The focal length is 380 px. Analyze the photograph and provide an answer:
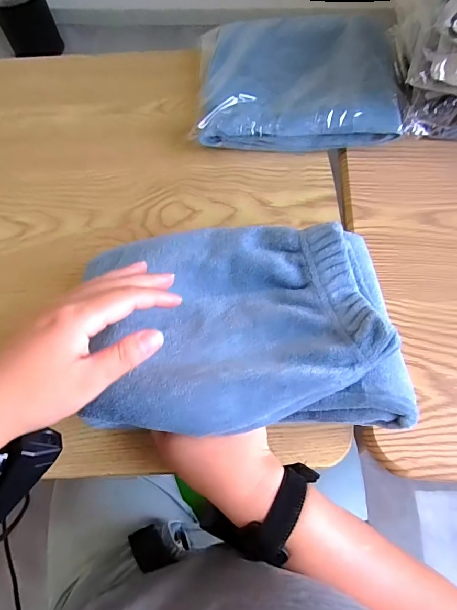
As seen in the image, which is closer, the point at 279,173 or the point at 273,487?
the point at 273,487

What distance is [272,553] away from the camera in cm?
26.2

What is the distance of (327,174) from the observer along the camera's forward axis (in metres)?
0.475

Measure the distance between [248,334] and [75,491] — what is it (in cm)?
36.7

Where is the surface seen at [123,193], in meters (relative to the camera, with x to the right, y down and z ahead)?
(-0.131, -0.139, 0.473)

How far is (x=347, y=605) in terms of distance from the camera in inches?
8.40

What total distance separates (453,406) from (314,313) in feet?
0.539

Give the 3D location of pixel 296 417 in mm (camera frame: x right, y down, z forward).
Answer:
(57, 95, 319)

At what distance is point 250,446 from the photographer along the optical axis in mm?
297

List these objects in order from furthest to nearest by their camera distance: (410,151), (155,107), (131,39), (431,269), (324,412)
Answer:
(131,39) → (155,107) → (410,151) → (431,269) → (324,412)

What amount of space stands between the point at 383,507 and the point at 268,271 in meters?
0.977

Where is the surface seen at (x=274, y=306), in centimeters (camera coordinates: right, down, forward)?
(4.0, 0.1, 32.6)

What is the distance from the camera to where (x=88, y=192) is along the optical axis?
0.480 m

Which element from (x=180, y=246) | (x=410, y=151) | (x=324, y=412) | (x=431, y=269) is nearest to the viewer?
(x=324, y=412)

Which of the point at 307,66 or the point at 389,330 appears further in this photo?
the point at 307,66

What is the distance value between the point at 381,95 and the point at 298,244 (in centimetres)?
25.1

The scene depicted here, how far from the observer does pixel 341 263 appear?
0.320 metres

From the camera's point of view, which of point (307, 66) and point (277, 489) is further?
point (307, 66)

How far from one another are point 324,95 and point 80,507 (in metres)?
0.602

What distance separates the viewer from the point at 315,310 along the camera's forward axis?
12.42 inches

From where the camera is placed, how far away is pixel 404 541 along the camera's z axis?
3.216 ft

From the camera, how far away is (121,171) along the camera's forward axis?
19.43 inches

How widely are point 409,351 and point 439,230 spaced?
155 millimetres
